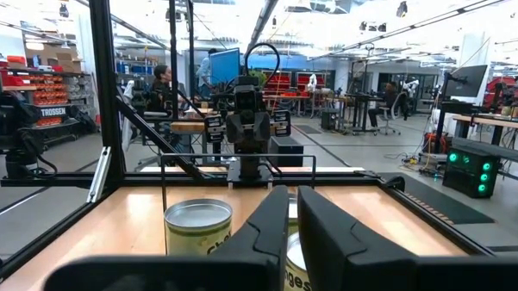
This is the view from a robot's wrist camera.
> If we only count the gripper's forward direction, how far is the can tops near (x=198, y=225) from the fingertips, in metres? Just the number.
0.144
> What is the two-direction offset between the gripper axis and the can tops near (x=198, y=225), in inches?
left: 3.2, then down: 4.4
